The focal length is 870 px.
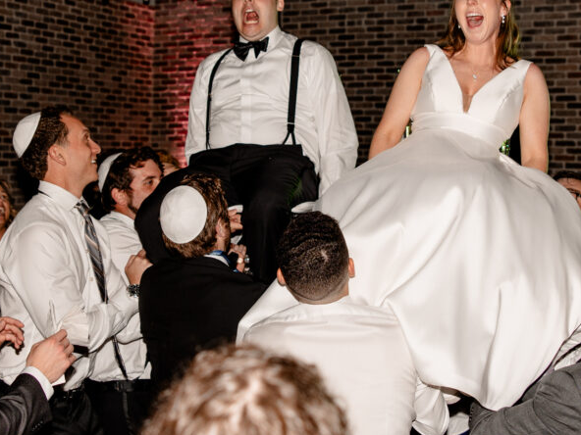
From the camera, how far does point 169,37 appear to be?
11339 millimetres

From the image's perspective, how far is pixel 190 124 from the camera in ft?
12.2

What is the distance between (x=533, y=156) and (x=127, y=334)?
5.34ft

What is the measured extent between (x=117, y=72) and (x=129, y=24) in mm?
675

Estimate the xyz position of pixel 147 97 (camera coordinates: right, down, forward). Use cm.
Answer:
(-185, -156, 1145)

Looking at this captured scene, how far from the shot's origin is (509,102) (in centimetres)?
285

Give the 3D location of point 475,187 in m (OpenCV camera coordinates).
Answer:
(0.52, -0.08, 2.43)

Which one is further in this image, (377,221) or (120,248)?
(120,248)

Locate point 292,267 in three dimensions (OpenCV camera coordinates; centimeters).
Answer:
(1, 13, 224)

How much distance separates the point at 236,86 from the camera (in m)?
3.54

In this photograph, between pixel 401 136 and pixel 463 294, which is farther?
pixel 401 136

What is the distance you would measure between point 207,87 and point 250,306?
1257 millimetres

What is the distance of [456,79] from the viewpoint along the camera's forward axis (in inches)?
114

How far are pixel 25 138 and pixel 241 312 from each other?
1.18 m

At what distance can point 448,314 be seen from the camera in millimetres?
2330

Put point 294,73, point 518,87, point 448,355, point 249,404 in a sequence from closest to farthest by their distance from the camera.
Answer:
point 249,404, point 448,355, point 518,87, point 294,73

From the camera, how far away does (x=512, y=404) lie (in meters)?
2.33

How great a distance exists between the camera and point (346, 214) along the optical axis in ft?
8.39

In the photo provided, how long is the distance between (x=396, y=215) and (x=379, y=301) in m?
0.25

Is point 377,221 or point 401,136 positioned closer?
point 377,221

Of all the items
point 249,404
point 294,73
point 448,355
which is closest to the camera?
point 249,404

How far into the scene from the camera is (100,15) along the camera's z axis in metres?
10.8

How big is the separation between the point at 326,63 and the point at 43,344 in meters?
1.58
